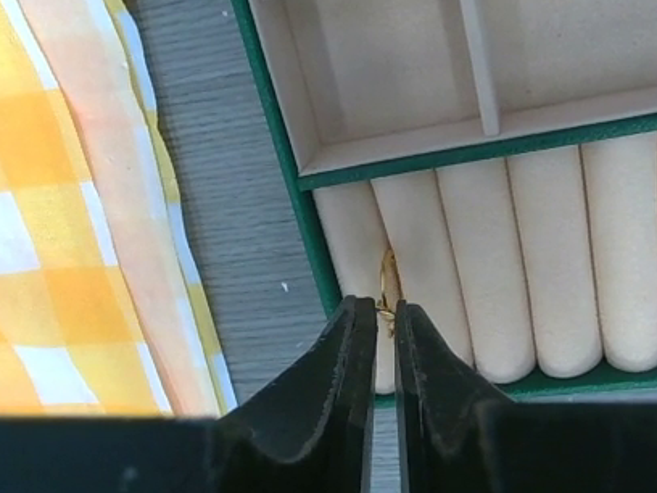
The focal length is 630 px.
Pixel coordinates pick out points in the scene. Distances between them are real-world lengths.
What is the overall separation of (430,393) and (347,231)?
87 mm

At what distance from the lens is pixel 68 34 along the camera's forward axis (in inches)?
6.74

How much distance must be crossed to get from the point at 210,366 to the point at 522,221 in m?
0.113

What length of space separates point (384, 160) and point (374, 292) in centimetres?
4.3

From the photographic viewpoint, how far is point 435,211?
16.2 centimetres

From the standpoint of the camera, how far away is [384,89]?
0.526 ft

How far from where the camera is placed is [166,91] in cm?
17.6

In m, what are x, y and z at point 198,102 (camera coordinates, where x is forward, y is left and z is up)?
(0.175, 0.035, 0.039)

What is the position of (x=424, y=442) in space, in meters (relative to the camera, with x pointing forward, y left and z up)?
(0.067, -0.010, -0.021)

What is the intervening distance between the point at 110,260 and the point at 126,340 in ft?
0.091

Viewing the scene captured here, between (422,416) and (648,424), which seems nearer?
(648,424)

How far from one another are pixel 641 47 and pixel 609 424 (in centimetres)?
12.9

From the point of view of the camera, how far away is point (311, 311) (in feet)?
0.640

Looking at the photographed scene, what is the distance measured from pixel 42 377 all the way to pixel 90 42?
0.390ft

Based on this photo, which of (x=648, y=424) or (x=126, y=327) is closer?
(x=648, y=424)

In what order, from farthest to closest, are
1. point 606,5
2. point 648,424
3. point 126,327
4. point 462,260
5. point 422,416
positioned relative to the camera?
point 126,327 > point 462,260 > point 606,5 > point 422,416 > point 648,424

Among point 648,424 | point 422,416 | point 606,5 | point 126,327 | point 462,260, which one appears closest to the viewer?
point 648,424

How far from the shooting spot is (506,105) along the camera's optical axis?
0.497 ft

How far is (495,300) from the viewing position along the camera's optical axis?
0.527ft

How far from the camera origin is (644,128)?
0.128 metres

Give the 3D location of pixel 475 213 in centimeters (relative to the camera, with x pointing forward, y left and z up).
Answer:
(15.6, -3.7, 0.8)

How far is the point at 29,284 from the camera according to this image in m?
0.210
